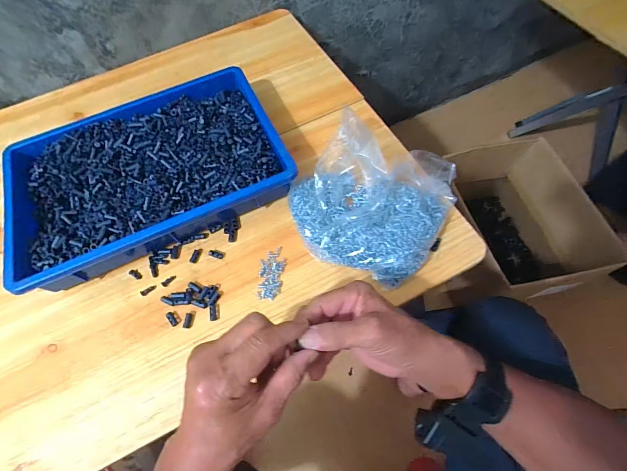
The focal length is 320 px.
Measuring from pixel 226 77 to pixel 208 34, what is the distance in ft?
0.780

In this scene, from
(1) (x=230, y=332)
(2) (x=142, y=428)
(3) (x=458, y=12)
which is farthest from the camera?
(3) (x=458, y=12)

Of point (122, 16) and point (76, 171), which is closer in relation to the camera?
point (76, 171)

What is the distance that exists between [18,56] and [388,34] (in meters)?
0.818

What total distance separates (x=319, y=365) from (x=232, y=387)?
115 mm

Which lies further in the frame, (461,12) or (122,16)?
(461,12)

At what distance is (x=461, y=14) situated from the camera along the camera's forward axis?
916 mm

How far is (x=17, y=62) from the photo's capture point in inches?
21.41

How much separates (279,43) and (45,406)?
0.684 m

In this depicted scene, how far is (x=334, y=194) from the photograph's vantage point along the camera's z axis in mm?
442

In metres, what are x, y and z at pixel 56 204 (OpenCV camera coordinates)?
(-0.362, -0.043, 0.450)

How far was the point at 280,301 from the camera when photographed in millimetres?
401

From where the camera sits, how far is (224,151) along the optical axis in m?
0.449

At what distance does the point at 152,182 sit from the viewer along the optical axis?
44.0cm

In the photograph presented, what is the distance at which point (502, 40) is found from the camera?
3.534ft

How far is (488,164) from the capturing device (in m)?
1.028

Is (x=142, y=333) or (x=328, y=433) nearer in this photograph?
(x=142, y=333)

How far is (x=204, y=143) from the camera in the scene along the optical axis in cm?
45.3

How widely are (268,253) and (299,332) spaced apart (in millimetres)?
182

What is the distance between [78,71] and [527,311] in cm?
85.3

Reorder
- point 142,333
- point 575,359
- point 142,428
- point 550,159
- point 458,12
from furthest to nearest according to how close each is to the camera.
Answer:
point 575,359 → point 458,12 → point 550,159 → point 142,333 → point 142,428

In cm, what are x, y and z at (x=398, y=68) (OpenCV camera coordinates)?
(26.9, -52.3, 100.5)

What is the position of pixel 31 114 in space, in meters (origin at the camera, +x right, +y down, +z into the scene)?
(-0.524, -0.224, 0.594)
